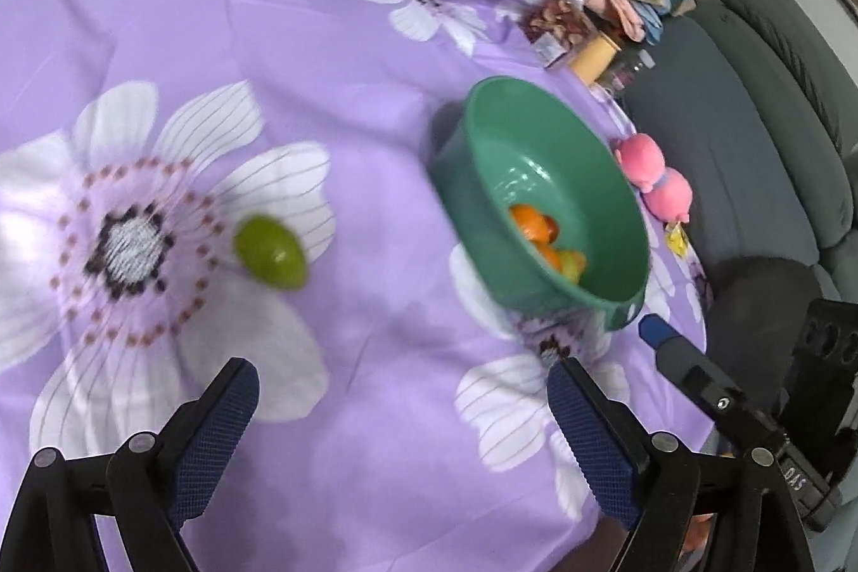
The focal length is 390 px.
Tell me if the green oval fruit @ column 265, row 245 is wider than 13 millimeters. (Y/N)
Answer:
Y
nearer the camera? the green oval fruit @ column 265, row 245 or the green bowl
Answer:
green oval fruit
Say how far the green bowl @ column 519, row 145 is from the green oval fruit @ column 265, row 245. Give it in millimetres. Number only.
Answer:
264
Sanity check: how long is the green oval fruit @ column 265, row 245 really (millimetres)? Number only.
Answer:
46
